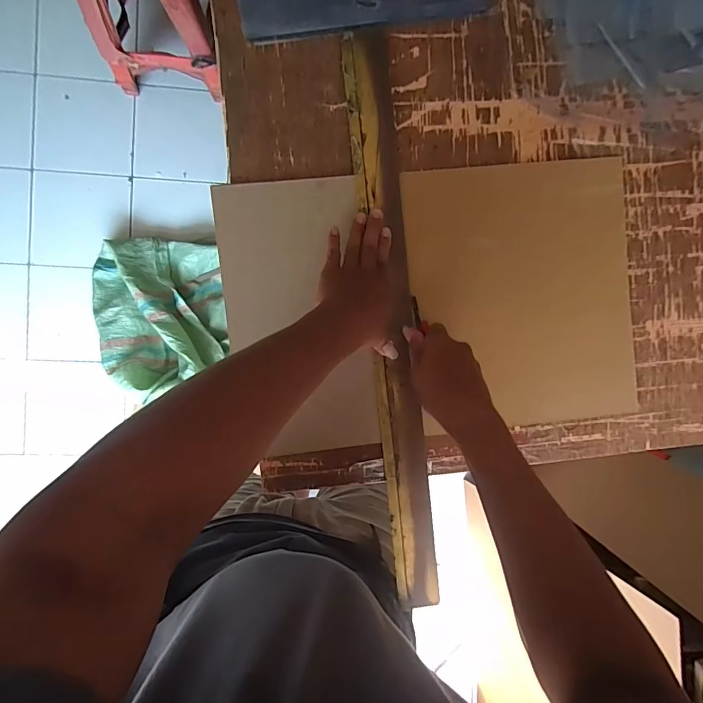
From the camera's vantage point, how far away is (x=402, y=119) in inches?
21.04

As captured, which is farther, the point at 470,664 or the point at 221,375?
the point at 470,664

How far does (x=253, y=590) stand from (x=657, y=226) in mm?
657

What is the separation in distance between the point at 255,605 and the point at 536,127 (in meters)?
0.620

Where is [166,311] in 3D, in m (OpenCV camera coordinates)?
(-0.575, -0.123, 1.308)

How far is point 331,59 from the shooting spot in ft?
1.707

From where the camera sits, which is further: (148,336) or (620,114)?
(148,336)

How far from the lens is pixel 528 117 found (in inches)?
21.60

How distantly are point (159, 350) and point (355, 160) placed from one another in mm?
1088

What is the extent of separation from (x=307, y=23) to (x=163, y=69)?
1034 millimetres

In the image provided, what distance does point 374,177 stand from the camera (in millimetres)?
529

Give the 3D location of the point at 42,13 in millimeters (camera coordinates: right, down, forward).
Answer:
(-983, -1076, 1337)

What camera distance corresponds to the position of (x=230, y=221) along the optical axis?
505mm

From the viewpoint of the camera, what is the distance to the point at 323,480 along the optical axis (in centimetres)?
54.9

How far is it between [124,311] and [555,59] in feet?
4.183

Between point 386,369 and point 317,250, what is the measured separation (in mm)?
175

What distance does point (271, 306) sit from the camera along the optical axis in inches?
20.67

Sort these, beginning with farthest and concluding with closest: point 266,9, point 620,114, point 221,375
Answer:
point 620,114, point 266,9, point 221,375

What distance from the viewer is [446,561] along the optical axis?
163.4cm

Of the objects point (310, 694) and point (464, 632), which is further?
point (464, 632)

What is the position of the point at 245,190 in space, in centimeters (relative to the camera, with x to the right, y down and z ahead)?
(-12.7, -19.2, 50.1)

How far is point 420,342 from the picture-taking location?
1.580 feet

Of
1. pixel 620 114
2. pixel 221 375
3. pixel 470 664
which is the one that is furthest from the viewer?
pixel 470 664
